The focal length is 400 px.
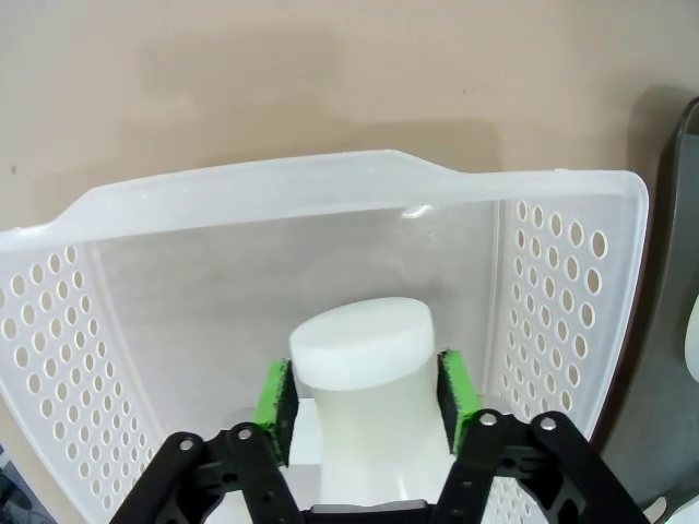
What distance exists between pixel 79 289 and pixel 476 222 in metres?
0.170

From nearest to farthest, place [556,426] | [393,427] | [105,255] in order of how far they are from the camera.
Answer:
[556,426]
[393,427]
[105,255]

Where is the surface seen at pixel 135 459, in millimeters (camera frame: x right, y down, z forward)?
(-107, 97, 164)

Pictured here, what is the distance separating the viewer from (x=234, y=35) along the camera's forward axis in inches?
5.06

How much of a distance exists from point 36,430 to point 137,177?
0.107 metres

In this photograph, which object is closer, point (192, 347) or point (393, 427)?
point (393, 427)

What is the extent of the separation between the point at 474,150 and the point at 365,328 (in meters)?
0.083

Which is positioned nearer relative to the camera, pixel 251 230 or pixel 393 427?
pixel 393 427

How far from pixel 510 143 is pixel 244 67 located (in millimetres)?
110

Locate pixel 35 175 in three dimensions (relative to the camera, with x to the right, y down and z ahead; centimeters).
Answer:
(-14.3, -4.2, 13.8)

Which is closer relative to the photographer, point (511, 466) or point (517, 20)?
point (511, 466)

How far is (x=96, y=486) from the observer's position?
12.7 centimetres

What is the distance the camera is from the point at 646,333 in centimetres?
18.4

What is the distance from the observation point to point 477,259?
0.538ft

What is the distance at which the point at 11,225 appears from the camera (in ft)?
0.471

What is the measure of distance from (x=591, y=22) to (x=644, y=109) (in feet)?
0.167

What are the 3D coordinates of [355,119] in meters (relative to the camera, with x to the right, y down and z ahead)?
(0.003, -0.056, 0.143)

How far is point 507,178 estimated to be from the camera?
8.0 cm

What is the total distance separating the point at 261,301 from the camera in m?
0.164

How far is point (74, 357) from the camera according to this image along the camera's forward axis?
133 mm

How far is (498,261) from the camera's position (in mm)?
165

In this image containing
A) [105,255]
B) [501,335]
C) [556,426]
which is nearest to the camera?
[556,426]

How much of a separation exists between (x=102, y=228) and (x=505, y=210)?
0.147 meters
